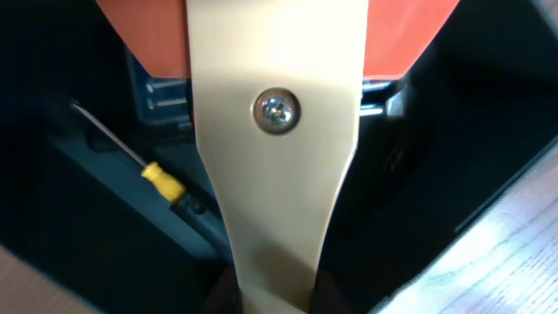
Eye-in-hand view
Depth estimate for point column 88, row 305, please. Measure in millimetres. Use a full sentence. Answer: Point column 88, row 305 has a depth from the camera of 125 millimetres.
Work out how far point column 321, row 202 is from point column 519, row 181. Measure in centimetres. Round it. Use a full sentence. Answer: Measured point to point, point column 321, row 202 and point column 519, row 181 are 10 centimetres apart.
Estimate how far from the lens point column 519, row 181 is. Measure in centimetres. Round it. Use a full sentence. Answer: In this image, the depth of point column 519, row 181 is roughly 13 centimetres.
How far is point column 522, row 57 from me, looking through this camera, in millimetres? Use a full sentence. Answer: Measured from the camera, point column 522, row 57 is 143 millimetres away.
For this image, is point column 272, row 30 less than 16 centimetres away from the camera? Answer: yes
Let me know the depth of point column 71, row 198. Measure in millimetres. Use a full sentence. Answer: The depth of point column 71, row 198 is 163 millimetres.
